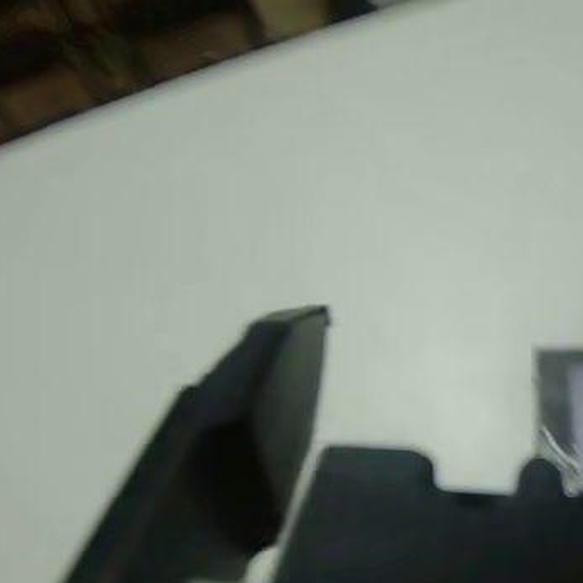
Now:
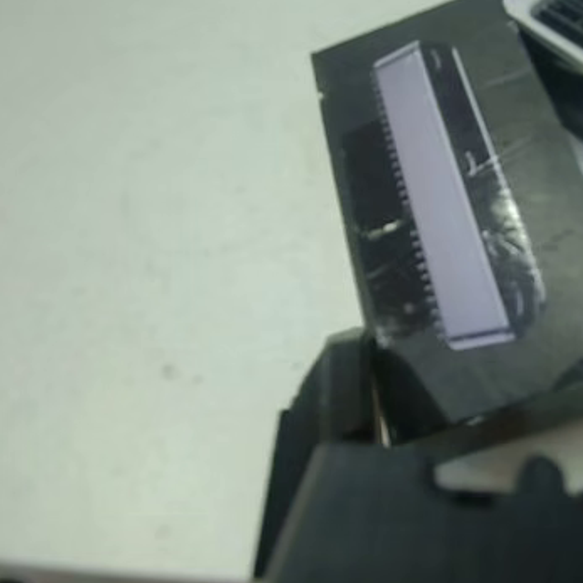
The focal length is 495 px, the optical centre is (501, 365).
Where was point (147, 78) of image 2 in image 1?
[409, 345]
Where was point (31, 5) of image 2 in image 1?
[322, 286]
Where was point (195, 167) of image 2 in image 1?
[446, 406]
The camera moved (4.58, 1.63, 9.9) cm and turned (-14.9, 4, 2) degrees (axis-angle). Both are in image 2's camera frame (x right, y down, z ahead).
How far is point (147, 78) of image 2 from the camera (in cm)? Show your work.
In image 1: (409, 345)
Lens distortion: small
Without the rotation = (409, 345) rotated by (14.9, -4, -2) degrees = (364, 214)
Disparity in x = 364 − 147 = 217 px
Pixels from centre = 364 − 501 = -137 px
Depth = (focal length × move right − pixels from centre × move ahead) / disparity = (495 × 4.58 − (-137) × 9.9) / 217 = (2267.1 − (-1356.3)) / 217 = 3623.4 / 217 = 16.7 cm
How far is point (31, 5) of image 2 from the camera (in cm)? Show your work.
In image 1: (322, 286)
Lens distortion: too large to triangulate
Depth by eye ≈ 18.1 cm
